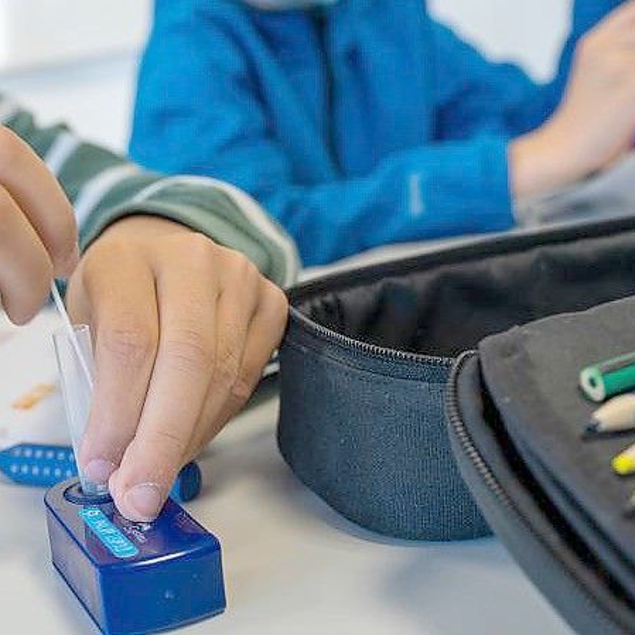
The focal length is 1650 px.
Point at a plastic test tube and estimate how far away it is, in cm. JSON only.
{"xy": [77, 389], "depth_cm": 62.2}
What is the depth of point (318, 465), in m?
0.619
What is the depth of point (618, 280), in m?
0.684
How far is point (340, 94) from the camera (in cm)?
116.1
